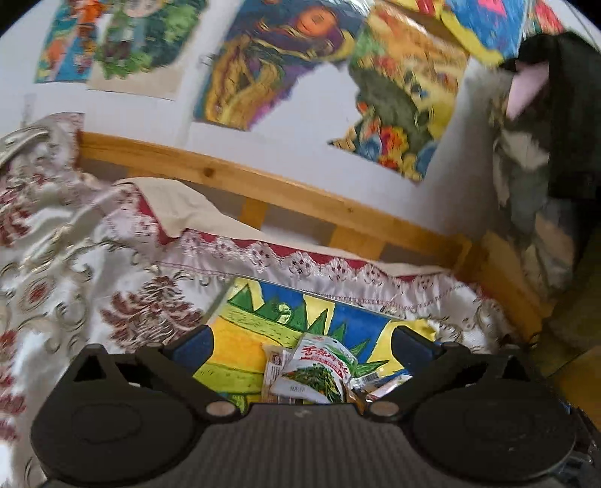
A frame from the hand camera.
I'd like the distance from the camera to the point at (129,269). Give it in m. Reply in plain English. Maybe 0.423 m.
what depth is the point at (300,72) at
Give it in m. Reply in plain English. Looks like 0.471 m.
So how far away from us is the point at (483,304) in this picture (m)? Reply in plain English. Estimated at 0.432 m.
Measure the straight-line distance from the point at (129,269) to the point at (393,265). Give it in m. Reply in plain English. Best guess: 0.518 m.
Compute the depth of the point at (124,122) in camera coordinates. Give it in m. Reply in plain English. Roughly 0.473 m from the viewpoint.
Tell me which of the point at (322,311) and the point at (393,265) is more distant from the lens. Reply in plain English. That's the point at (393,265).
